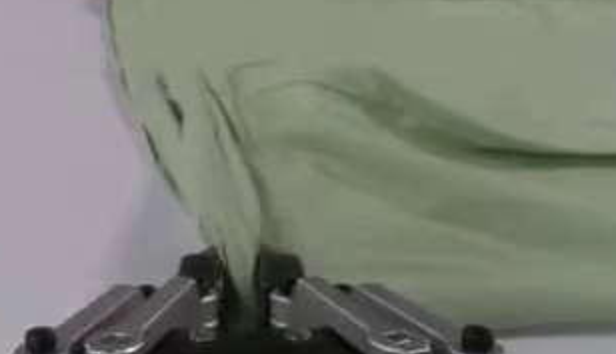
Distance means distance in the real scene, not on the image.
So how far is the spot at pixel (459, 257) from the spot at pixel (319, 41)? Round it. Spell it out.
Seventeen centimetres
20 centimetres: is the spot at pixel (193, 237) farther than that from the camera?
Yes
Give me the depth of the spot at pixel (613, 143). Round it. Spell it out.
Thirty-three centimetres
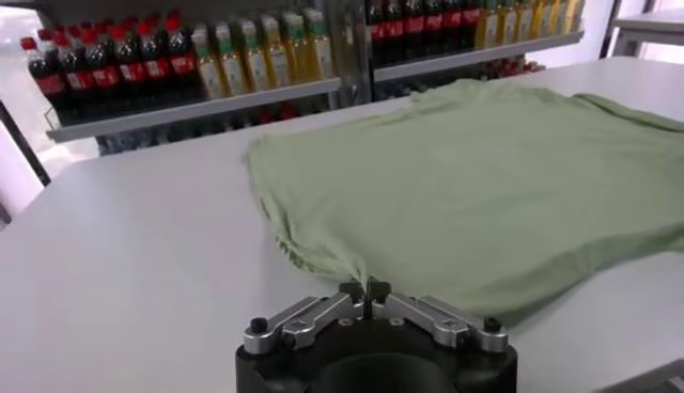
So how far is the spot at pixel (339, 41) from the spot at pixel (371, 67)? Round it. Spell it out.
Thirteen centimetres
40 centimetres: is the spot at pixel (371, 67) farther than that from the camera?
Yes
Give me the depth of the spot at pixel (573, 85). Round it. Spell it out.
Sixty-seven centimetres
